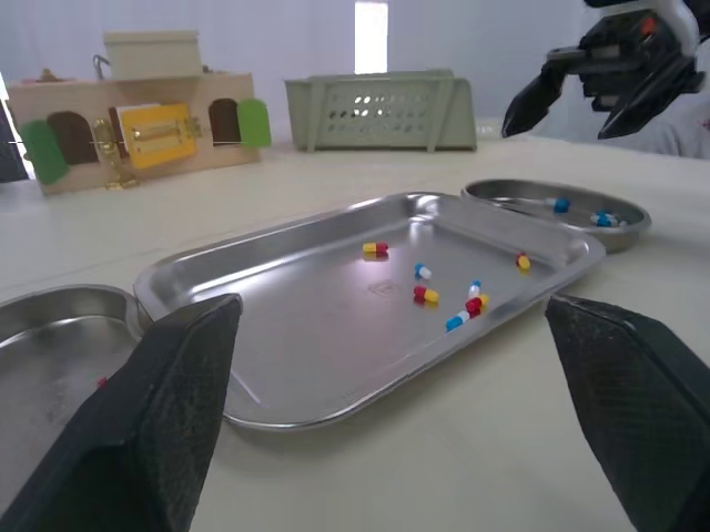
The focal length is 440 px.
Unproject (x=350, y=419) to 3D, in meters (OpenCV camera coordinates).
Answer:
(-0.006, 0.071, 0.203)

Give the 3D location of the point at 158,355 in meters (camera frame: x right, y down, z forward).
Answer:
(-0.032, 0.014, 0.067)

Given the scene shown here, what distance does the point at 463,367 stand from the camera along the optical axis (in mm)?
236

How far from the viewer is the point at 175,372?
6.6 centimetres

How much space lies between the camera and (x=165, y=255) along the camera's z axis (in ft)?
1.230

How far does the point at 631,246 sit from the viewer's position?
371 millimetres

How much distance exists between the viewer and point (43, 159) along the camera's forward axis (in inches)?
20.78

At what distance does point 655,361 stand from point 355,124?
70.6 centimetres

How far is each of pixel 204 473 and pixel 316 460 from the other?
0.114 metres

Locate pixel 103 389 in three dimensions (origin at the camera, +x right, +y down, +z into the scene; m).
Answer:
(-0.037, 0.018, 0.062)

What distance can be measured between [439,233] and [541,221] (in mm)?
91

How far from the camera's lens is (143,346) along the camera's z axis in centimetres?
7.0

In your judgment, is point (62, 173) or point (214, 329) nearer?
point (214, 329)

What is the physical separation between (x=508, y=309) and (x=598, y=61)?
0.676 feet

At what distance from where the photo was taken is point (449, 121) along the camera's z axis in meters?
0.705

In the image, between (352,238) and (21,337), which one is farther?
(352,238)

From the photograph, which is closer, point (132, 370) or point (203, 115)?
point (132, 370)

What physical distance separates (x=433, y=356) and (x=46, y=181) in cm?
56.1

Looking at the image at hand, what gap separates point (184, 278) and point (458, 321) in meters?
0.198

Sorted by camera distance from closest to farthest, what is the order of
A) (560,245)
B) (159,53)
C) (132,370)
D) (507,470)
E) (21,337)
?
(132,370) < (507,470) < (21,337) < (560,245) < (159,53)

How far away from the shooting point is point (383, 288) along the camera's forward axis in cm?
31.8

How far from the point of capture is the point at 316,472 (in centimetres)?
17.8

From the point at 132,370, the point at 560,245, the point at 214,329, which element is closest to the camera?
the point at 132,370
